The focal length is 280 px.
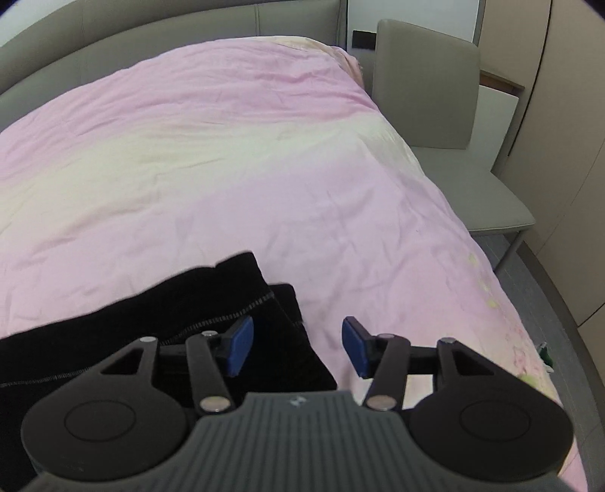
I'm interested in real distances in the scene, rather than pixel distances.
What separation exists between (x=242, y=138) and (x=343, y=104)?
0.25m

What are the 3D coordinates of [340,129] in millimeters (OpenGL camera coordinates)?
(70, 221, -462)

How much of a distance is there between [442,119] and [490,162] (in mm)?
589

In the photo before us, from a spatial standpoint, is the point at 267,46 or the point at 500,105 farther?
the point at 500,105

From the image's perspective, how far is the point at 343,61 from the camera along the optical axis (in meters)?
0.74

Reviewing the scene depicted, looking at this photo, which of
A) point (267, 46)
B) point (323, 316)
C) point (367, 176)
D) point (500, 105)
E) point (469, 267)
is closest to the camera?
point (323, 316)

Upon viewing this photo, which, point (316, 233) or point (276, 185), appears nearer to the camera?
point (316, 233)

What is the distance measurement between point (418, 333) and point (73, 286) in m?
0.38

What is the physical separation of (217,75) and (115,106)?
241 mm

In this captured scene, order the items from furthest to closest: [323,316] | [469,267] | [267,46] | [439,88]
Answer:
[439,88], [267,46], [469,267], [323,316]

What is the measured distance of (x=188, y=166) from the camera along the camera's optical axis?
39.1 centimetres

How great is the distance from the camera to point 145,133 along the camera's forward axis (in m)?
0.42

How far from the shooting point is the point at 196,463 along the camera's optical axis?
1.45 inches

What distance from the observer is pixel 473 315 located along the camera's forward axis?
0.23m

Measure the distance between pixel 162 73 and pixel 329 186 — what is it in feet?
1.73

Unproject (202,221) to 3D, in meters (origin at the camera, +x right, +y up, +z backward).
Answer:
(-0.114, 0.038, -0.308)

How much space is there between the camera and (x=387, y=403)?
5.6 cm

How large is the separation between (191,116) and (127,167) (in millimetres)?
163

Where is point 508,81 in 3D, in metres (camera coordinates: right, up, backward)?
(0.843, 0.700, -0.746)

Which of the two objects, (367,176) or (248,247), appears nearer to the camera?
(248,247)

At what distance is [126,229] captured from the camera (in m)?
0.31

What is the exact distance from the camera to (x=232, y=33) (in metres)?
0.68

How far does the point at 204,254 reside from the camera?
0.28 metres
